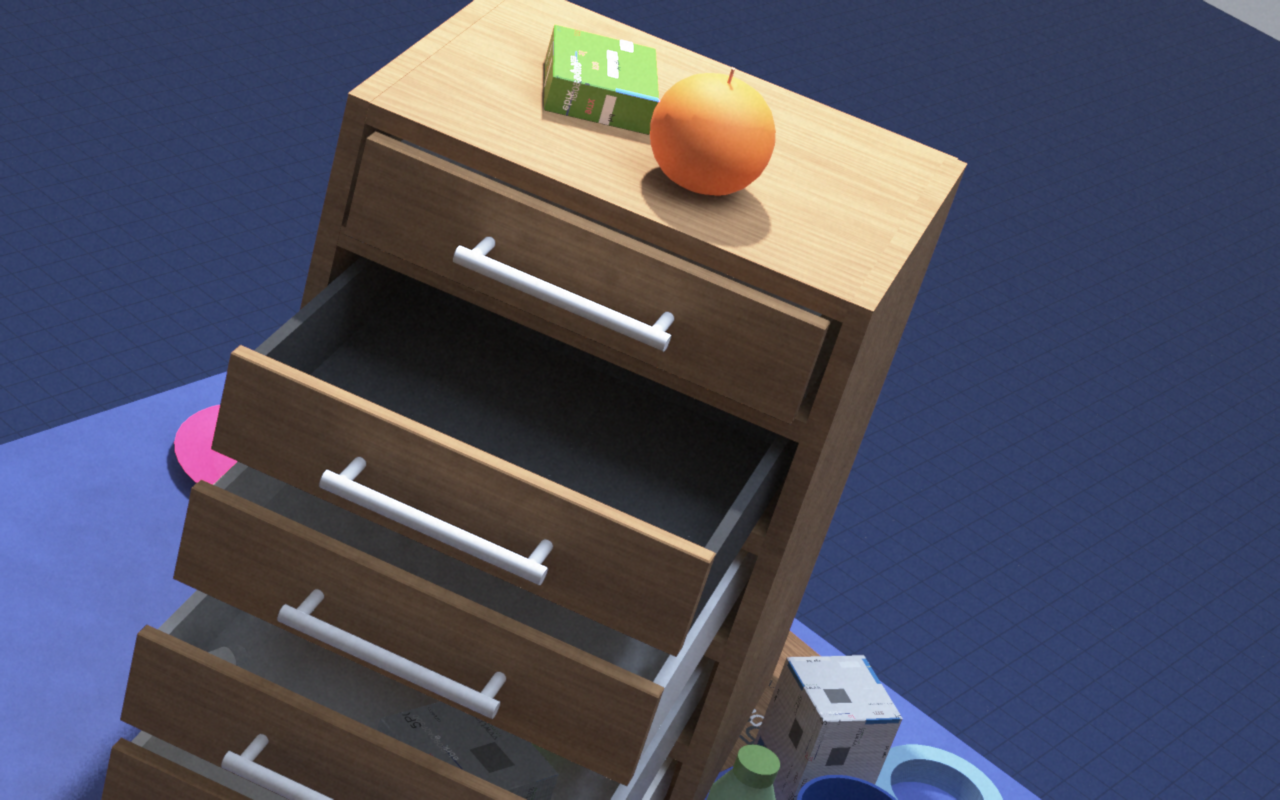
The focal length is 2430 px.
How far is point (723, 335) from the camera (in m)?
1.520
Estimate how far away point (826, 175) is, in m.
1.637
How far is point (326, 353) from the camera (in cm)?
161.5
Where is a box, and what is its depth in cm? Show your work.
Pixel: (827, 722)
Opposite edges: (825, 656), (829, 774)
Size in the image = √((829 - 825)² + (774 - 656)²) = 118 px
True size ≈ 8.6 cm
Distance = focal length × true size / size in the image = 2430 × 8.6 / 118 = 177.1 cm
